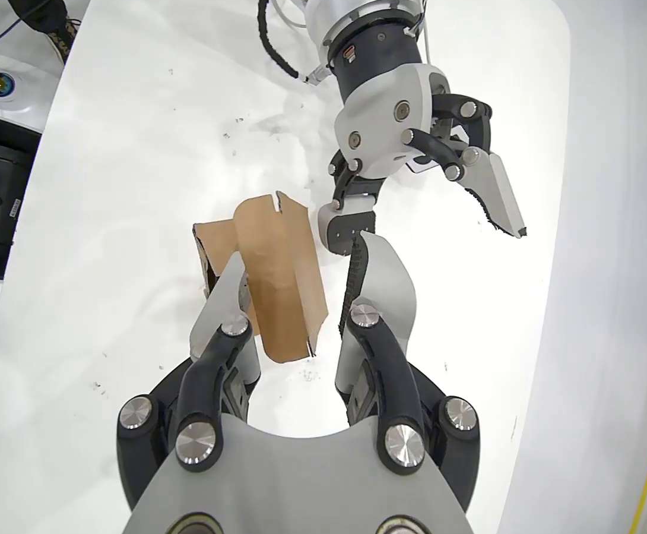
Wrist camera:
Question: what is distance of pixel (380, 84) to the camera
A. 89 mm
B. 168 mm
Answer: B

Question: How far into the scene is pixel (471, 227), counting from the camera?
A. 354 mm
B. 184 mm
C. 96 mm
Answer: A

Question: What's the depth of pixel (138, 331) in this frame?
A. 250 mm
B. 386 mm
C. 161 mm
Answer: A

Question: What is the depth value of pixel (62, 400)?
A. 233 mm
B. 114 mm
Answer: A

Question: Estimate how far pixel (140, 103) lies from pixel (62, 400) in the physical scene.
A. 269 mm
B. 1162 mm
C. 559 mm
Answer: A

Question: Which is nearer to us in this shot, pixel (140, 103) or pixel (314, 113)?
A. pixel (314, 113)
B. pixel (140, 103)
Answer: B

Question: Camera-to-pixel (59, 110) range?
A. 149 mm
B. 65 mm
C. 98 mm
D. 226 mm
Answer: D

